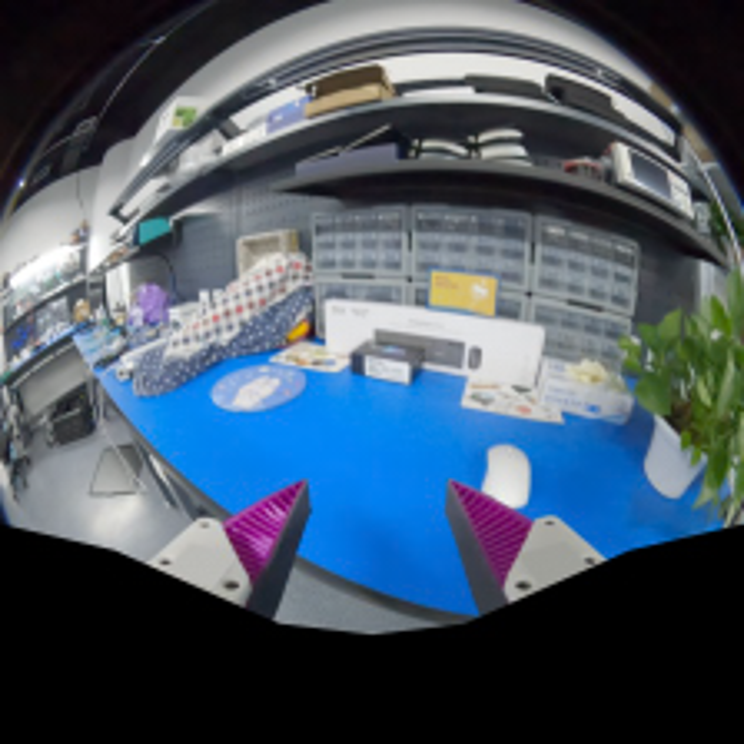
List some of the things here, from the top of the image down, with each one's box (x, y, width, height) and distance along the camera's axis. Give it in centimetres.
- clear plastic drawer cabinet: [412, 206, 119, 86]; 57.6 cm
- clear plastic drawer cabinet: [312, 206, 97, 70]; 70.6 cm
- clear plastic drawer cabinet: [531, 216, 110, 100]; 49.2 cm
- teal box: [136, 219, 37, 27]; 122.6 cm
- patterned cloth: [133, 252, 179, 143]; 75.2 cm
- yellow box: [428, 269, 70, 47]; 58.2 cm
- clear plastic drawer cabinet: [316, 276, 93, 63]; 78.1 cm
- clear plastic drawer cabinet: [409, 282, 119, 40]; 59.1 cm
- purple plastic bag: [136, 286, 33, 40]; 123.3 cm
- clear plastic drawer cabinet: [528, 296, 103, 76]; 54.9 cm
- white keyboard box: [326, 299, 219, 90]; 57.9 cm
- small black box: [352, 342, 73, 43]; 59.6 cm
- white tissue box: [538, 359, 96, 66]; 47.6 cm
- round mouse pad: [213, 365, 93, 47]; 58.8 cm
- white computer mouse: [482, 445, 49, 63]; 32.3 cm

